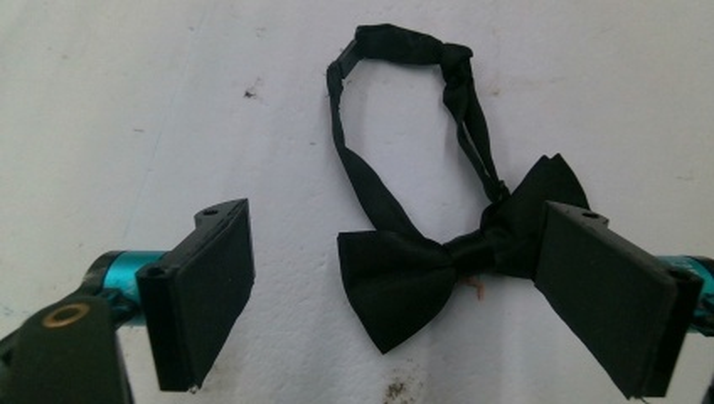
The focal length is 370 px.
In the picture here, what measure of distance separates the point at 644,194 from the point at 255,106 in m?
0.181

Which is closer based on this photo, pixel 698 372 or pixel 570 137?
pixel 698 372

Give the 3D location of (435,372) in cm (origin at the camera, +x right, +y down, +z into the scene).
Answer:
(3.0, 6.5, 13.9)

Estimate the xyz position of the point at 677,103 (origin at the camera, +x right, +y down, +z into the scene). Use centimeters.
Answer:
(14.7, -4.5, 16.7)

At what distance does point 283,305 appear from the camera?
15.0cm

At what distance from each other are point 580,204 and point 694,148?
2.82 inches

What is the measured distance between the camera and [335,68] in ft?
0.563

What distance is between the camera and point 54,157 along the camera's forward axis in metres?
0.181

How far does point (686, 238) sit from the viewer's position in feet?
0.486

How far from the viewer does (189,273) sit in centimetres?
7.0

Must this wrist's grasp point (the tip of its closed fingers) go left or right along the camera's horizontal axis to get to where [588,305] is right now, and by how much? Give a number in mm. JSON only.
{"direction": "right", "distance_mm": 42}

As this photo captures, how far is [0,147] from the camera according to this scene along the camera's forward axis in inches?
7.27

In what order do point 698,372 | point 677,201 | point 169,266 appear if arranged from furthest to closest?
point 677,201 > point 698,372 > point 169,266

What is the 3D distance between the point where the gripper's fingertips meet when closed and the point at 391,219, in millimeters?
41

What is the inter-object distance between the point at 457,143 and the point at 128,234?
0.155m

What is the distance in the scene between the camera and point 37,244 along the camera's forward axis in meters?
0.166

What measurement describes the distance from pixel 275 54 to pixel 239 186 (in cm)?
7.4

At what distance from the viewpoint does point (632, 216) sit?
0.499 ft

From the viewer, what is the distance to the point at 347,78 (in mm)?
183

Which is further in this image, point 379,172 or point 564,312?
point 379,172

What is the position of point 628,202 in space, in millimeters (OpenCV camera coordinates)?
(115, 0, 154)

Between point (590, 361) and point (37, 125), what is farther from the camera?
point (37, 125)

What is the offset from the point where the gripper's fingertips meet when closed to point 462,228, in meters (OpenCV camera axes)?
(0.035, 0.004, 0.042)

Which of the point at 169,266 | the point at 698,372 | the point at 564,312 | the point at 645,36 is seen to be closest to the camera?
the point at 169,266

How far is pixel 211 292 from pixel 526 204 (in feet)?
0.374

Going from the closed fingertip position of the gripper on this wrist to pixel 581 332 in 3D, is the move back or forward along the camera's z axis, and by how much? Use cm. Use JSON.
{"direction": "back", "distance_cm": 3.1}

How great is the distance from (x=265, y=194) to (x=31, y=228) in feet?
0.367
